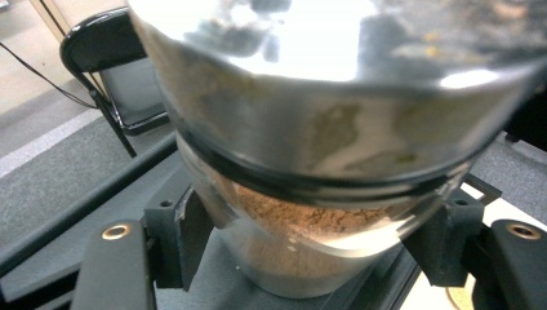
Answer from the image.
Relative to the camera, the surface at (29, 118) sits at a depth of 1.559 meters.
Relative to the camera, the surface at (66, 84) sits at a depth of 1.728 meters.
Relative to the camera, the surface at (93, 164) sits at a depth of 1.371 meters.
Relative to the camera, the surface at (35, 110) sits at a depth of 1.595 meters.
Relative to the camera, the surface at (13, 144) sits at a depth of 1.446 meters.
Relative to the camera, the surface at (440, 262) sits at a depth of 0.075 meters.
